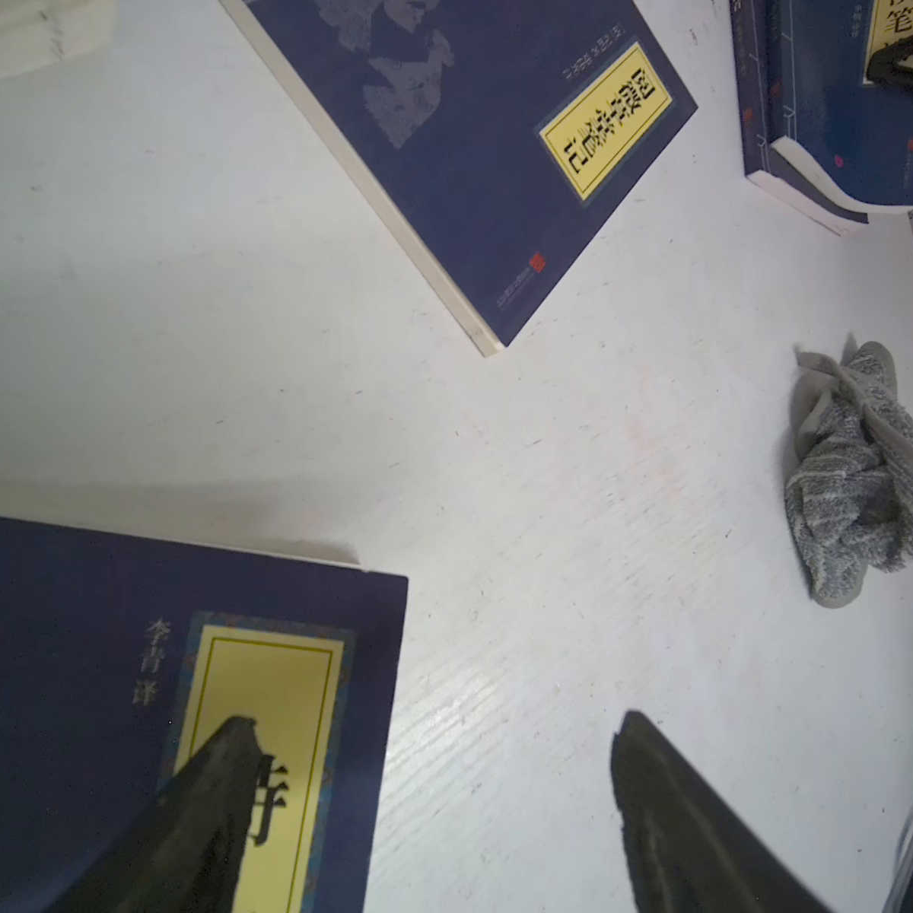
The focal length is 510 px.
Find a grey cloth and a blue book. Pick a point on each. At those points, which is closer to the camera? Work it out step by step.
Grey cloth: pixel (871, 511), depth: about 27.5 cm
Blue book: pixel (856, 131), depth: about 34.0 cm
Compare the depths: 27.5 < 34.0
Closer: grey cloth
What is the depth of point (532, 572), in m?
0.191
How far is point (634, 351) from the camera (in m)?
0.236
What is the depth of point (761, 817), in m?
0.250
